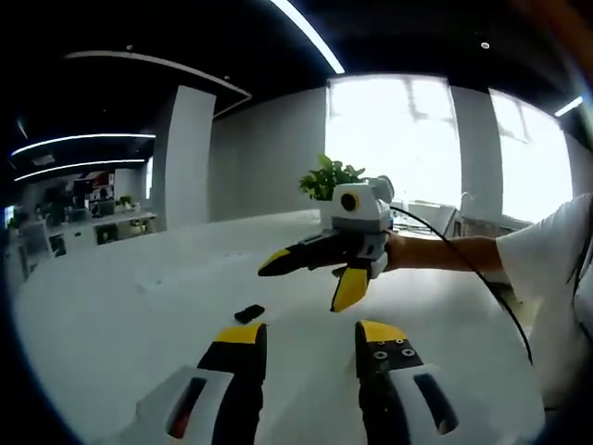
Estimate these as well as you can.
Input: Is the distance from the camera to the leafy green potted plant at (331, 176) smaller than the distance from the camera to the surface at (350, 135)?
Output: Yep.
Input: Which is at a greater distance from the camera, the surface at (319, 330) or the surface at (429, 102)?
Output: The surface at (429, 102).
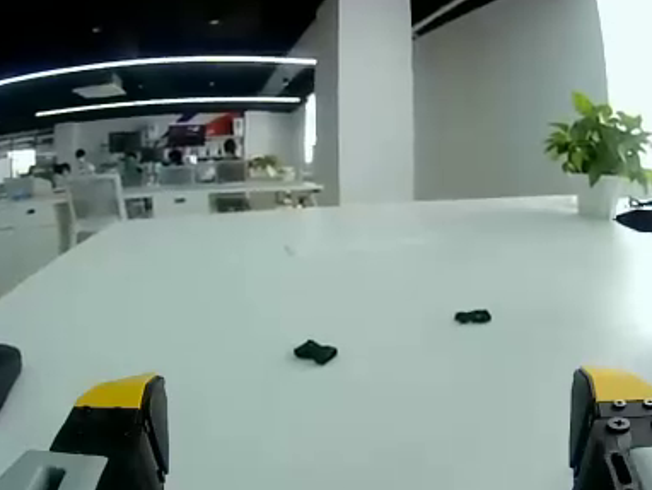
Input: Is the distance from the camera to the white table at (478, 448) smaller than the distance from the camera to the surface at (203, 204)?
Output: Yep.
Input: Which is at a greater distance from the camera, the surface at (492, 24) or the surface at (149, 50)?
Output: The surface at (149, 50).
